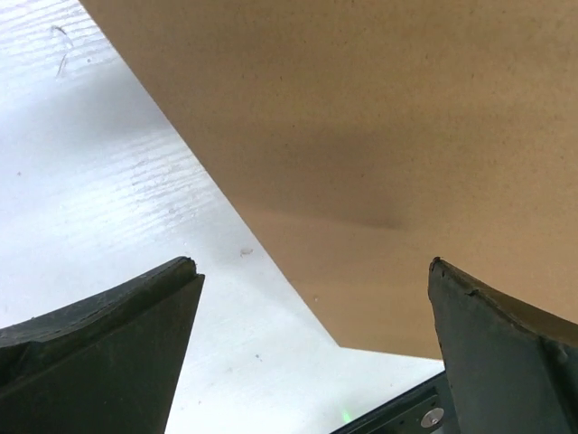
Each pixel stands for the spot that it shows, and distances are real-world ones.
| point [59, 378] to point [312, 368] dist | 11in |
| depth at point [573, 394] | 2in |
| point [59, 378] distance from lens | 3in |
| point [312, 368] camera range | 13in |
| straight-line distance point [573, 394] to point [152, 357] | 4in |
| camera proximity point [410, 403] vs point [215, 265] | point [215, 265] |
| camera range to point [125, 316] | 4in |
